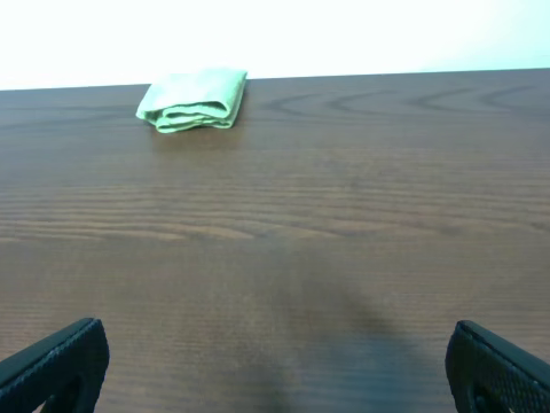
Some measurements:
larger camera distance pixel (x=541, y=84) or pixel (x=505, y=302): pixel (x=541, y=84)
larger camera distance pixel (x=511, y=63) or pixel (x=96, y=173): pixel (x=511, y=63)
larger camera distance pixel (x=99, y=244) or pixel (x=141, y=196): pixel (x=141, y=196)
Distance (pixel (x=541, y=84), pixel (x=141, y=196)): 56.1 centimeters
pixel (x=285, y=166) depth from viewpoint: 40.9 centimeters
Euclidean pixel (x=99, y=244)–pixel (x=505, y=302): 33.4 centimeters
